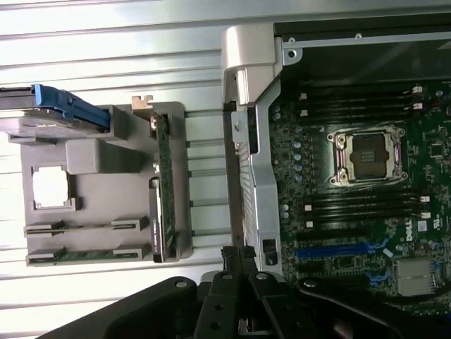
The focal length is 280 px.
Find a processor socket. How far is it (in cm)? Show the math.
Pixel: (367, 152)
Edge pixels: (335, 158), (400, 154)
Size in the image = sqrt((400 - 335)^2 + (158 - 154)^2) = 65 px
True size: about 8.4 cm
Distance = focal length * true size / size in the image = 280 * 8.4 / 65 = 36.2 cm
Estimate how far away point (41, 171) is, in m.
0.35
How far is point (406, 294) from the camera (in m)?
0.35
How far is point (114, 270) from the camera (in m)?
0.37
